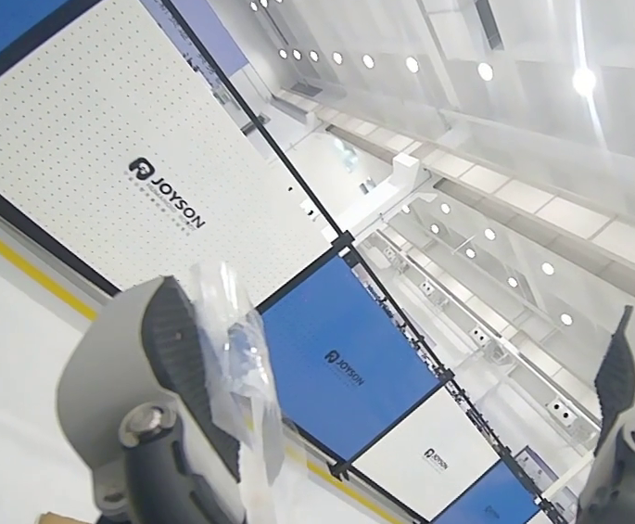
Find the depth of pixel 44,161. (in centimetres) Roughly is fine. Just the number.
205
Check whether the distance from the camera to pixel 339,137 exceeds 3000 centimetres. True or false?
False
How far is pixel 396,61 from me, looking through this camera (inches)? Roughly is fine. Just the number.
518
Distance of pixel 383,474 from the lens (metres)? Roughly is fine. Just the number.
3.34
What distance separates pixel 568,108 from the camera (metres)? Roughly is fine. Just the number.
8.72
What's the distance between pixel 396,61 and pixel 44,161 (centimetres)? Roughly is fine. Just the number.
1287
